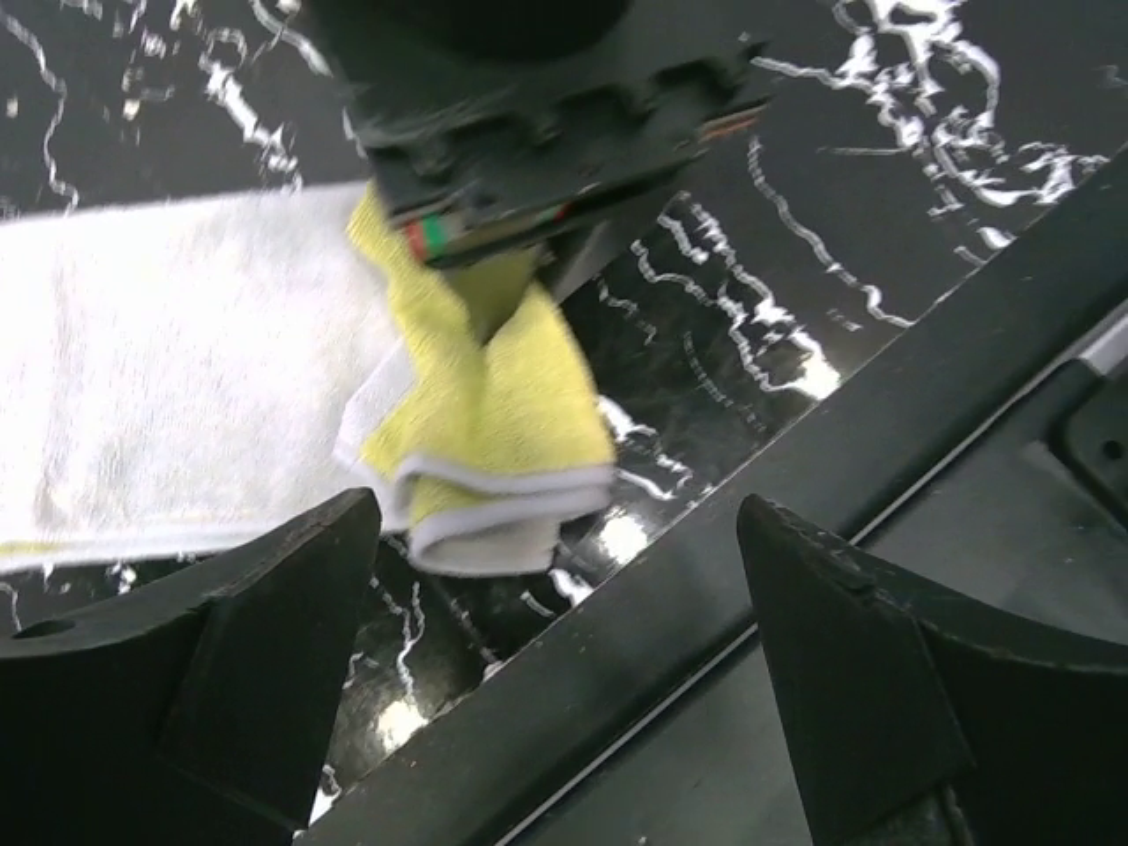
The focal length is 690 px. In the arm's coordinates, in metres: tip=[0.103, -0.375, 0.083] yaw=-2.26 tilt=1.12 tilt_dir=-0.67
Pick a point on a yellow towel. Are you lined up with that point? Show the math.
Yellow towel: at (483, 448)
Going straight down, the gripper lands at: (566, 547)
Offset right in the image ≈ -0.022 m
Offset up in the image ≈ 0.023 m
Image right, in the arm's axes = (cos(yaw), sin(yaw)) = (cos(-2.26), sin(-2.26)) = (-0.636, -0.772)
Image up, in the arm's axes = (-sin(yaw), cos(yaw)) = (0.772, -0.636)
Move = offset right × image right + offset up × image up = -0.022 × (-0.636, -0.772) + 0.023 × (0.772, -0.636) = (0.032, 0.002) m
Goal = tip + move = (0.103, -0.375) + (0.032, 0.002) = (0.135, -0.373) m
Distance to move = √(0.032² + 0.002²) = 0.032 m
Lined up (within 0.02 m)? 0.032 ≥ 0.02, so no
